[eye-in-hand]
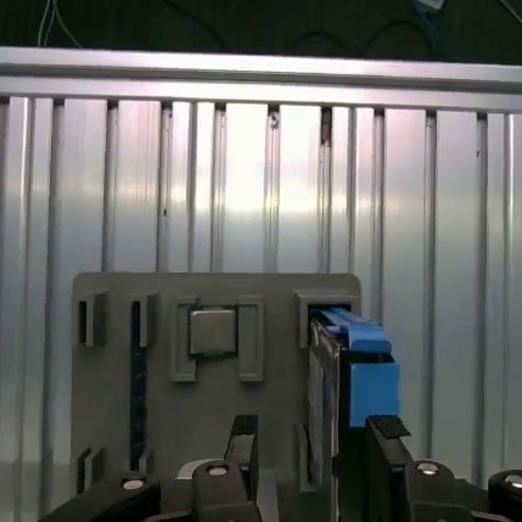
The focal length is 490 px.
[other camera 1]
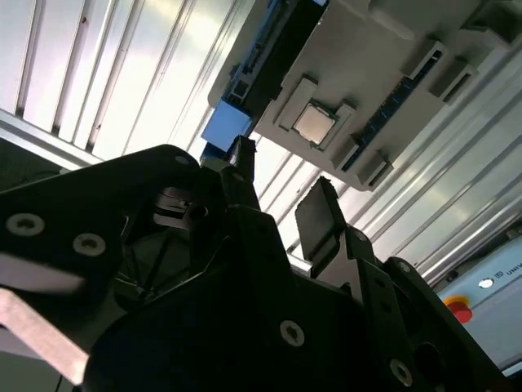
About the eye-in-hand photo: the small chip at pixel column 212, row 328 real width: 33 mm
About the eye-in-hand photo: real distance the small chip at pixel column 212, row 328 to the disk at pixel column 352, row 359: 158 mm
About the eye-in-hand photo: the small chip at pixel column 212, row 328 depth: 338 mm
